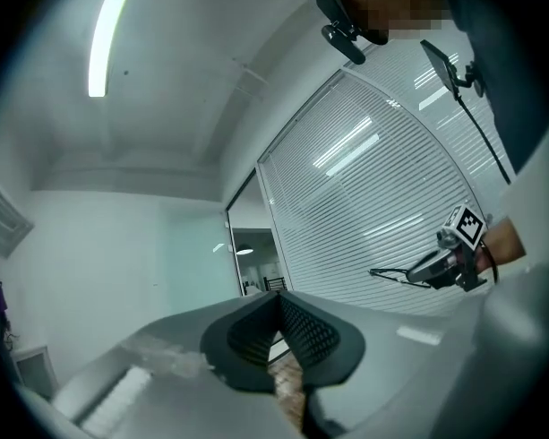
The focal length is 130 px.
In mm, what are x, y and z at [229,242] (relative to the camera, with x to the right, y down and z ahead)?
(-578, 297, 1683)

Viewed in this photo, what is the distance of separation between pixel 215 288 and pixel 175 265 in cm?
49.3

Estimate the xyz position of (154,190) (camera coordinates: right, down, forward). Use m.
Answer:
(-1.539, -0.377, 1.373)

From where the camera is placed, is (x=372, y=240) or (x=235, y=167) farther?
(x=235, y=167)

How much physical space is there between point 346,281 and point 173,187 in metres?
2.13

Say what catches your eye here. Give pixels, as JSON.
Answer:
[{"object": "glasses", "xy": [397, 274]}]

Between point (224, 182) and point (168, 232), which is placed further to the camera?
point (224, 182)

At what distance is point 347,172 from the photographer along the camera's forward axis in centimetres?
66.9

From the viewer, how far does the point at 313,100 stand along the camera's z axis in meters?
0.78

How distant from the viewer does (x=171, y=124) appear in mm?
1369

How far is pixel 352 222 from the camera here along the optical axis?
0.65 meters

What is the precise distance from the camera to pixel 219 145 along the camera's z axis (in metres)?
1.95

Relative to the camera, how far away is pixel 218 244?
1.59 metres

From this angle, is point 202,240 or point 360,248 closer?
point 360,248

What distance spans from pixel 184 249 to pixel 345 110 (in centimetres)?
186.7

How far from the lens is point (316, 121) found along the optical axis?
0.80m

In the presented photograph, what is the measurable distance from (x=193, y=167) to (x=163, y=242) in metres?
1.31

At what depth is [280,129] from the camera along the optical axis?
1.00m
